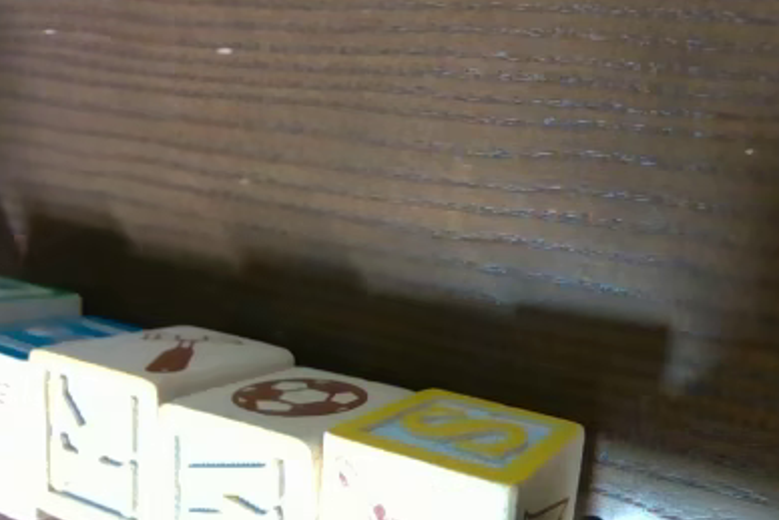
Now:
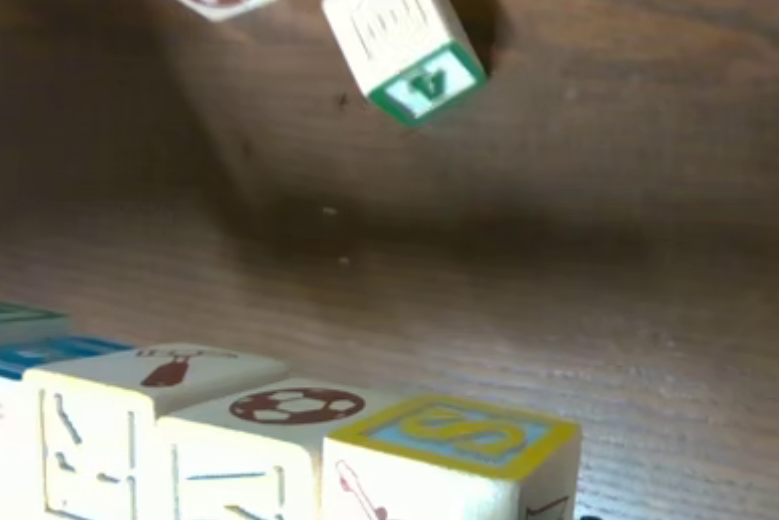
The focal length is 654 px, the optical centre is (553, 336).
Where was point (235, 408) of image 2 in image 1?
on the gripper
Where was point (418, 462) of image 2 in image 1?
on the gripper
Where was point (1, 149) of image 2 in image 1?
out of view
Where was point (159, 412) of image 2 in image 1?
on the gripper
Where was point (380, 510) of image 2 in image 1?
moved
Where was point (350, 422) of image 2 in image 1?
on the gripper
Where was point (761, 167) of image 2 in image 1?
out of view
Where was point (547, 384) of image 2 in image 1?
[533, 236]
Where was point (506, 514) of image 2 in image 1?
moved
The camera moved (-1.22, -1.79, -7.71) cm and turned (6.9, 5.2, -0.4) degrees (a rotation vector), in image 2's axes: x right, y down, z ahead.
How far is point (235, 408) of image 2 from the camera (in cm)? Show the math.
Same point in image 1: it moves with the camera, so can't triangulate
Depth ~ 9.7 cm
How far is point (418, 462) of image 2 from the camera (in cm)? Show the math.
Same point in image 1: it moves with the camera, so can't triangulate
Depth ~ 8.0 cm
